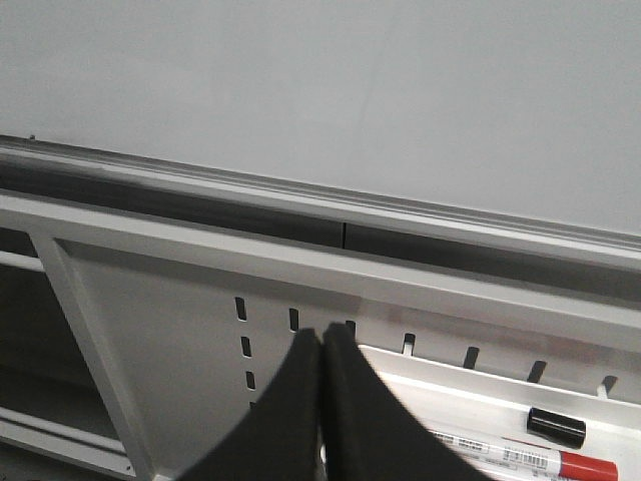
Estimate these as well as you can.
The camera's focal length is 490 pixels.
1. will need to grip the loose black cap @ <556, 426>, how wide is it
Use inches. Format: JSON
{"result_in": 0.7}
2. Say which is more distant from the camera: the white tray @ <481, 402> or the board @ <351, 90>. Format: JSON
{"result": "white tray"}
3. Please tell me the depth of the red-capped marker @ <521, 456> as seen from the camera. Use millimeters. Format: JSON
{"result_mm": 299}
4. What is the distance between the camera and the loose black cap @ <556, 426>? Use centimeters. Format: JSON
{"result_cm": 31.3}
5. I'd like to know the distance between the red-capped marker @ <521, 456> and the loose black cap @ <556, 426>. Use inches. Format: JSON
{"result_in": 1.3}
